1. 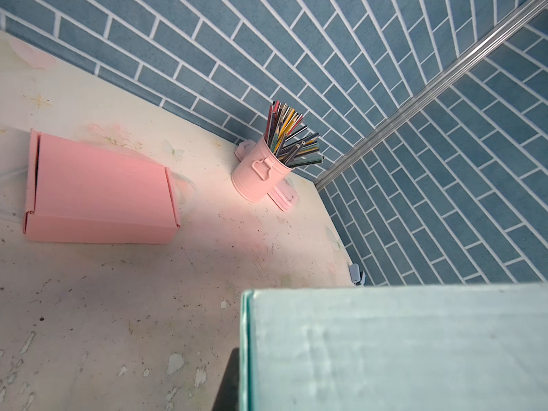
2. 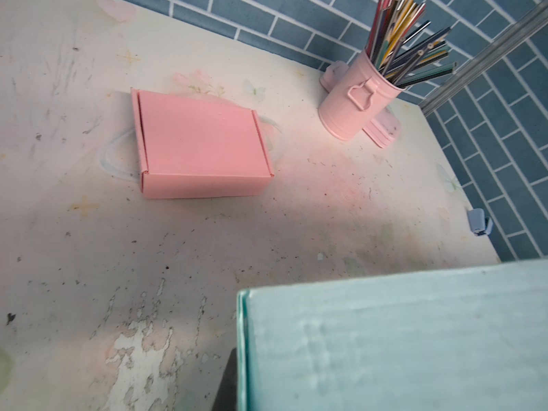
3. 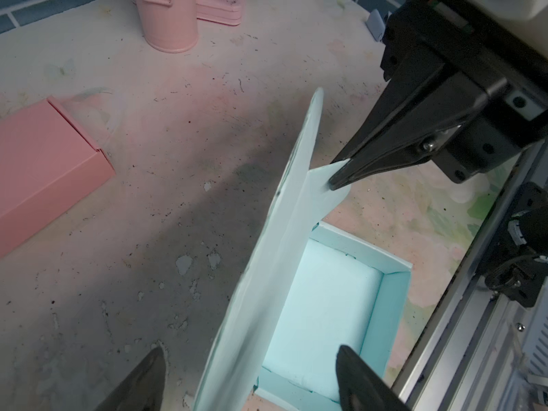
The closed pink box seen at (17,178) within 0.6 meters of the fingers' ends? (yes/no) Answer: Yes.
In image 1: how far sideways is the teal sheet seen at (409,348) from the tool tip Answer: Right 0.04 meters.
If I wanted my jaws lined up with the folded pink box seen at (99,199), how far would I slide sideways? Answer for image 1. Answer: Left 0.16 meters.
